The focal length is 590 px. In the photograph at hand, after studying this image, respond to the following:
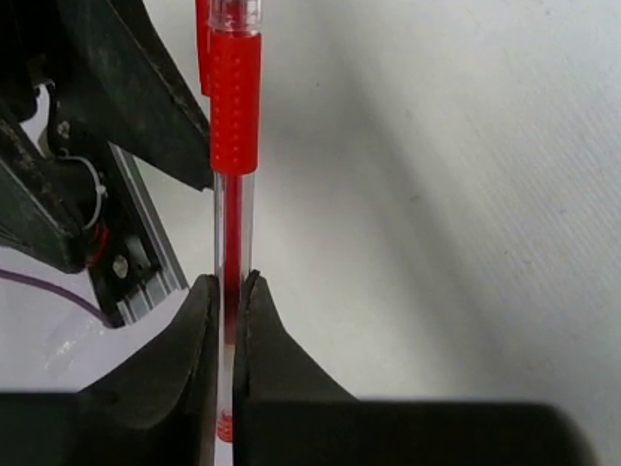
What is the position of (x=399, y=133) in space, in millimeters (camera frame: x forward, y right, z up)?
(337, 50, 57)

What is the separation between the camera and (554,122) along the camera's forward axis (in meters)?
0.287

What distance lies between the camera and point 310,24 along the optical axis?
0.368 metres

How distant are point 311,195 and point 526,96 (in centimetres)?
14.2

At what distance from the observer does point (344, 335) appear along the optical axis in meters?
0.373

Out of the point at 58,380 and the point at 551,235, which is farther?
the point at 58,380

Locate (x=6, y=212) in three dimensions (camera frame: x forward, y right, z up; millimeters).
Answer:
(125, -68, 5)

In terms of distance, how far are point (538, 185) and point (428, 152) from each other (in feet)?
0.201

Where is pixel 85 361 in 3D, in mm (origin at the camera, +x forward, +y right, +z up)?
(565, -224, -128)

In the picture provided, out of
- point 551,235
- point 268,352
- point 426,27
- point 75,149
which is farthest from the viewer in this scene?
point 75,149

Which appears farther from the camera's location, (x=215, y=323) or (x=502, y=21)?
(x=502, y=21)

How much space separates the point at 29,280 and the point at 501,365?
51.2 cm

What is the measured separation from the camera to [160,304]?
481 mm

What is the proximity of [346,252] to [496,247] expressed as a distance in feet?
0.306

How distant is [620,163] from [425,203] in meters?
0.097

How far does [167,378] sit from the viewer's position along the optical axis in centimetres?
8.1

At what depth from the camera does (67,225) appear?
11.6 centimetres

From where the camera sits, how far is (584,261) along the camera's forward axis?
28.5 centimetres

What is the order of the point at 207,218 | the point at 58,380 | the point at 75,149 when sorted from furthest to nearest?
the point at 58,380
the point at 75,149
the point at 207,218

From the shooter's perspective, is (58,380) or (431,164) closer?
(431,164)

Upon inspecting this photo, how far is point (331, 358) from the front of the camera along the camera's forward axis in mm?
381

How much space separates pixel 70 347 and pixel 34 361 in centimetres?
8.7

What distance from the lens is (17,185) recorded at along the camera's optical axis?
0.115 meters
